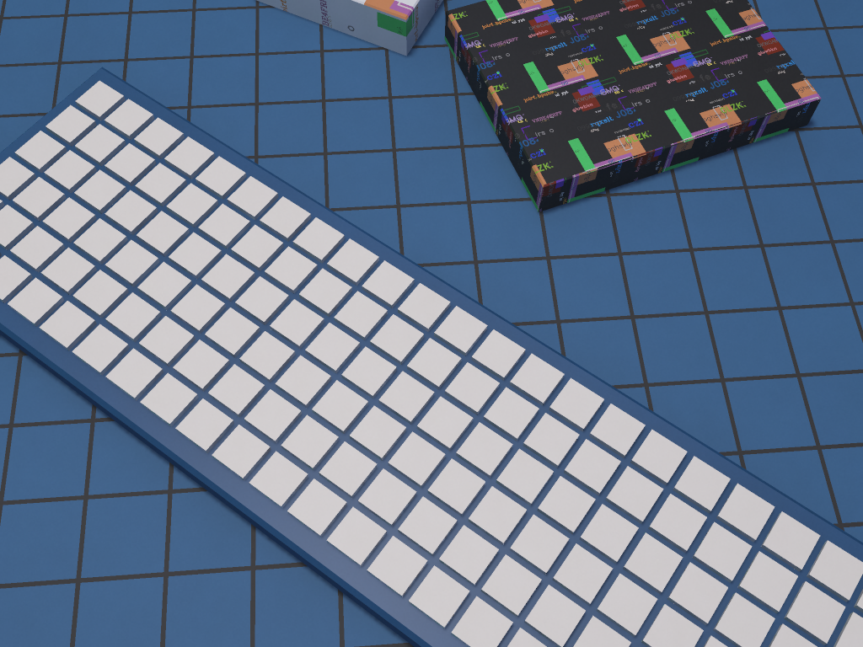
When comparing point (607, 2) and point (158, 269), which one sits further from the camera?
point (607, 2)

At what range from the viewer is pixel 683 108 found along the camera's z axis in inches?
18.48

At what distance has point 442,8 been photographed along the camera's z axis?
0.527 metres

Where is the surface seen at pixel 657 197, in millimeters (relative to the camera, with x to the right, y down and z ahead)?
(107, -59, 470)

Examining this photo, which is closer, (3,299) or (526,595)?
(526,595)

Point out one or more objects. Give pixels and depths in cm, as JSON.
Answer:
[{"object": "box", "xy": [623, 86], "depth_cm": 47.5}]

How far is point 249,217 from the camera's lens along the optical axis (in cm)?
44.4

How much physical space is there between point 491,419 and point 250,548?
107 millimetres

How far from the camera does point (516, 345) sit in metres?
0.412

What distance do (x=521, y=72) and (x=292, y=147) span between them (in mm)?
116

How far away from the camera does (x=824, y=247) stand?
0.458m

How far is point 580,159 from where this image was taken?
0.454m

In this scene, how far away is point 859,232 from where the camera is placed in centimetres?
46.3

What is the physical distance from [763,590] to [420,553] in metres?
0.127

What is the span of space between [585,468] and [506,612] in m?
0.063

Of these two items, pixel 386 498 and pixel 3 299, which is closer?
pixel 386 498

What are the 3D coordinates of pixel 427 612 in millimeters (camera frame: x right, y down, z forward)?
(-1, 104, 359)

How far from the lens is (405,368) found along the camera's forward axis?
409 mm
